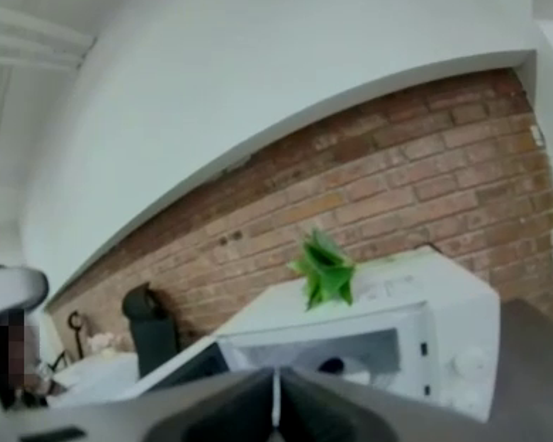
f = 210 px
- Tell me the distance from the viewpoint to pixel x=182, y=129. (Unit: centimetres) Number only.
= 68.5
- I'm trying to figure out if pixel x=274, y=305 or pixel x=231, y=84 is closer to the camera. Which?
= pixel x=274, y=305
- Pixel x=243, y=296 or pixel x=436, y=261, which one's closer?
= pixel x=436, y=261
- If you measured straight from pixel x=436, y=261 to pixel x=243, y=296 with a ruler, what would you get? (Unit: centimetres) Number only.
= 64.6
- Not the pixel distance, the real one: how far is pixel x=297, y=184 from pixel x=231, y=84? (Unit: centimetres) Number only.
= 36.6
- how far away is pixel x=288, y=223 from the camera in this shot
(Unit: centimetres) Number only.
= 69.5
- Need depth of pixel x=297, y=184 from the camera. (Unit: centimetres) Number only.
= 68.1
